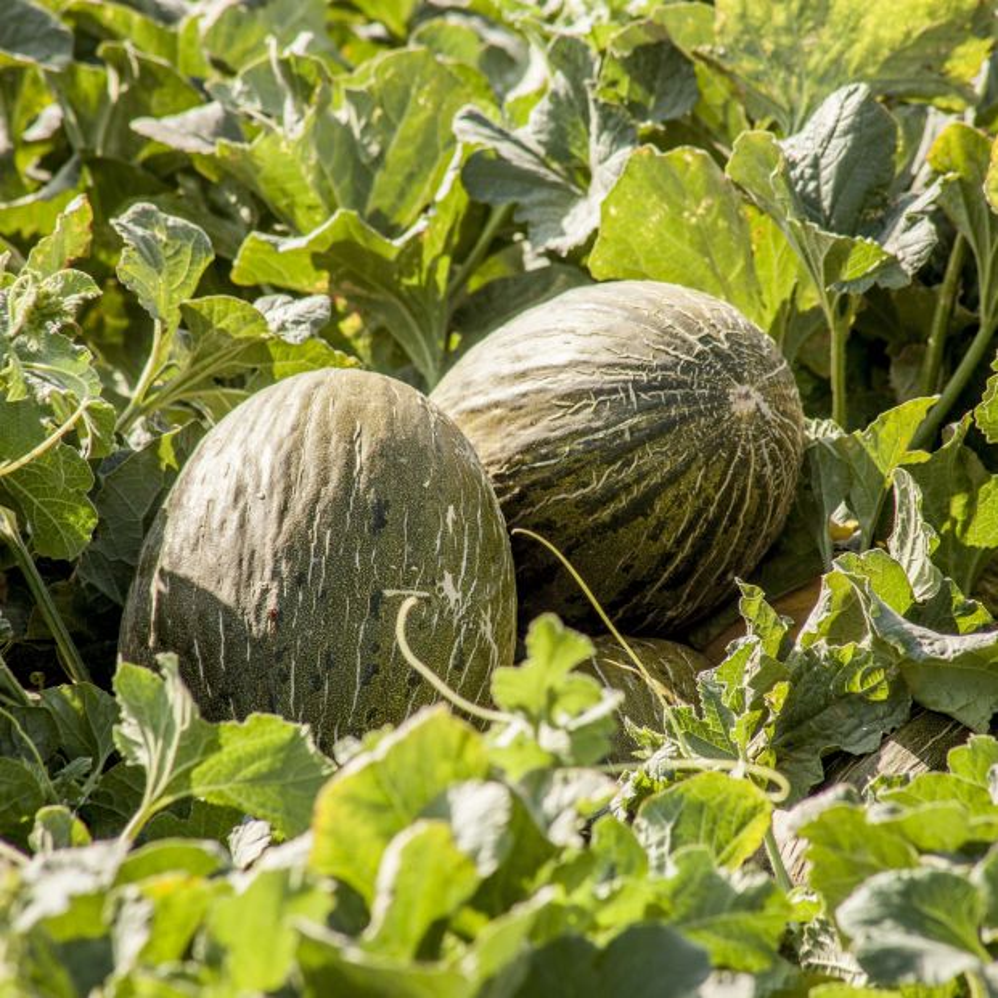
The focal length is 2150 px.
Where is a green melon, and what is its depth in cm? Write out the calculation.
Location: (327, 560)
Edge pixels: (121, 630), (494, 499)
Size in pixels = √((494 − 121)² + (630 − 499)²) = 395 px
Physical size ≈ 16.8 cm
Distance from the camera = focal length × physical size ÷ size in pixels = 2150 × 16.8 ÷ 395 = 91.4 cm
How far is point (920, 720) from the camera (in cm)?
90.9
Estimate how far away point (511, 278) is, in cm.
117.5
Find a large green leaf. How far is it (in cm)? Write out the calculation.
Location: (373, 272)
Edge pixels: (240, 249), (447, 285)
Size in pixels = √((447 − 240)² + (285 − 249)²) = 210 px
Physical size ≈ 11.1 cm
Distance from the camera = focal length × physical size ÷ size in pixels = 2150 × 11.1 ÷ 210 = 113.6 cm
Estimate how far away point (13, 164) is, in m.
1.249
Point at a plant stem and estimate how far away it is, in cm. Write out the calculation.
Location: (942, 319)
Edge pixels: (924, 394), (960, 235)
Size in pixels = √((960 − 924)² + (394 − 235)²) = 163 px
Physical size ≈ 8.3 cm
Distance from the camera = focal length × physical size ÷ size in pixels = 2150 × 8.3 ÷ 163 = 109.5 cm
